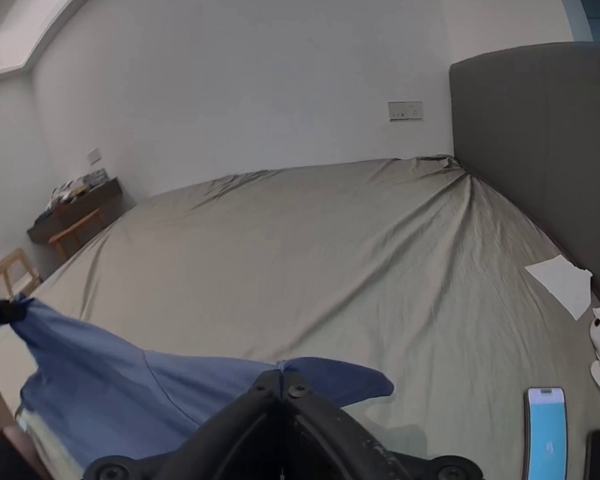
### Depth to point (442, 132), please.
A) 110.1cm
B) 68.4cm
A

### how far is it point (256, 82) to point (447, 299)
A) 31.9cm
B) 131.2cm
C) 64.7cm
B

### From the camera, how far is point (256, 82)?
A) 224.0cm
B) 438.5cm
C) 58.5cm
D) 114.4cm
D

